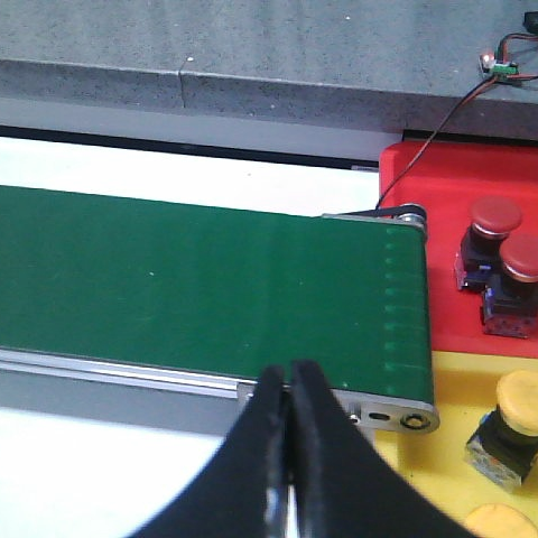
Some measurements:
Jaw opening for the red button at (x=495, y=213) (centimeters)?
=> 3.6 cm
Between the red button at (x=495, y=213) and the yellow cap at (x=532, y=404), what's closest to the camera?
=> the yellow cap
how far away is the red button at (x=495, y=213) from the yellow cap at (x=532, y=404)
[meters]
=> 0.162 m
